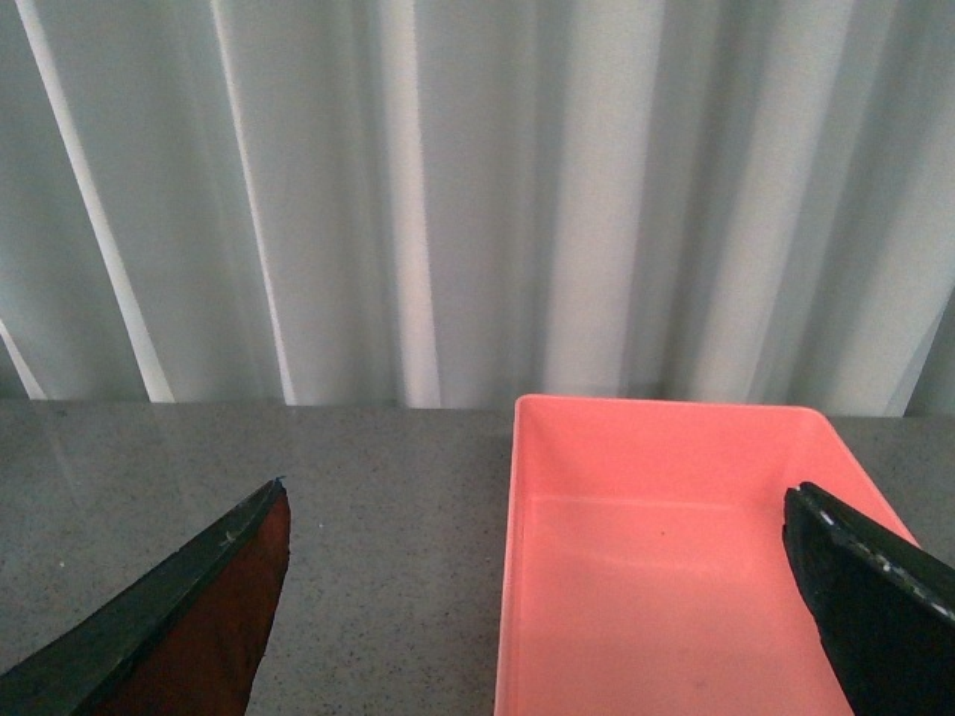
Can you confirm the bin at (670,567) lies to the right of the end effector?
=> Yes.
The bin at (670,567): still ahead of the fingertips after they advance 400mm in the direction they face?
=> No.
Robot, how far up or down in your own frame do you need to shift to line up with the bin at (670,567) (millimeters)?
=> 302mm down.
